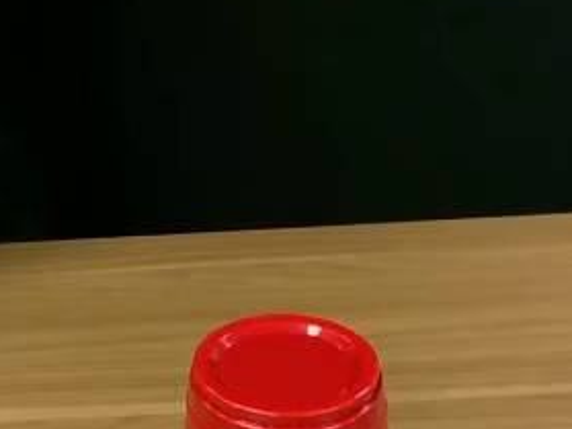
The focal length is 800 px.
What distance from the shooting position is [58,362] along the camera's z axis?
46.8cm

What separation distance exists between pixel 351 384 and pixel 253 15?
0.567 m

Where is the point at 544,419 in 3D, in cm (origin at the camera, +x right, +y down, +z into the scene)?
(12.8, 10.4, 43.2)

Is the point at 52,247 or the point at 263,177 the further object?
the point at 263,177

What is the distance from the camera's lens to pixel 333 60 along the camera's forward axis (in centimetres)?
82.0

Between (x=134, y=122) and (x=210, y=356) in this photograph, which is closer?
(x=210, y=356)

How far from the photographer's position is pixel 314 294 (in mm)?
550

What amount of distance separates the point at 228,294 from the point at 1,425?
0.187 meters

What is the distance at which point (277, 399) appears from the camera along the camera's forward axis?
253 mm

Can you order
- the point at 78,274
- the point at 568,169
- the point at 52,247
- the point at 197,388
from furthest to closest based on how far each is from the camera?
the point at 568,169, the point at 52,247, the point at 78,274, the point at 197,388

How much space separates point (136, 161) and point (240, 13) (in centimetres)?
17.3

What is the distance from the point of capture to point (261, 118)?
31.88 inches

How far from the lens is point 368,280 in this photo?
0.570m

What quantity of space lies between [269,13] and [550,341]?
42.1 centimetres

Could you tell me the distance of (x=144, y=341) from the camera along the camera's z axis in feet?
1.616

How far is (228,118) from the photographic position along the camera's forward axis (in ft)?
2.604

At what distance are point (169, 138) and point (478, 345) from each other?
1.261 feet

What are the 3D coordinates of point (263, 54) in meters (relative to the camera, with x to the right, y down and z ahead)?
(-0.024, -0.157, 0.787)

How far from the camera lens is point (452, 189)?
92.6 centimetres

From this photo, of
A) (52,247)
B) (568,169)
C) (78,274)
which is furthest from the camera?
(568,169)

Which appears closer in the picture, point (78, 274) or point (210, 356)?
point (210, 356)

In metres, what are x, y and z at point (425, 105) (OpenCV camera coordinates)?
(0.143, -0.115, 0.879)

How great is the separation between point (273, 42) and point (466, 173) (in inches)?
10.98
